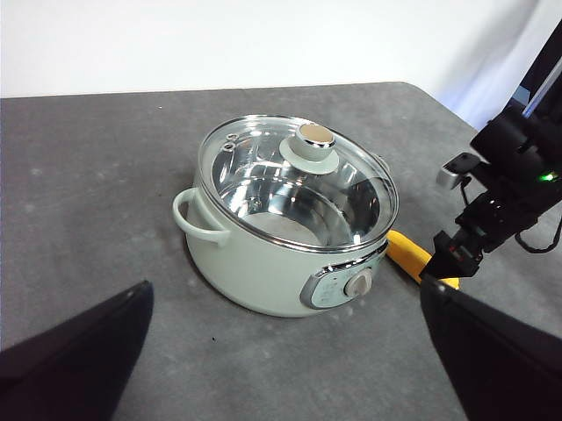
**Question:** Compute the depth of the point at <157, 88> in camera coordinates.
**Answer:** 79.1 centimeters.

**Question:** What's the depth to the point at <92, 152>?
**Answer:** 60.9 centimeters.

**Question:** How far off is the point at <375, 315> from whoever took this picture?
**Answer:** 51.9 centimeters.

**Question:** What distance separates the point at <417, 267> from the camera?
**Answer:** 56.3 centimeters.

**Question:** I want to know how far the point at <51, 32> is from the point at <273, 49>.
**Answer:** 43.0 centimeters.

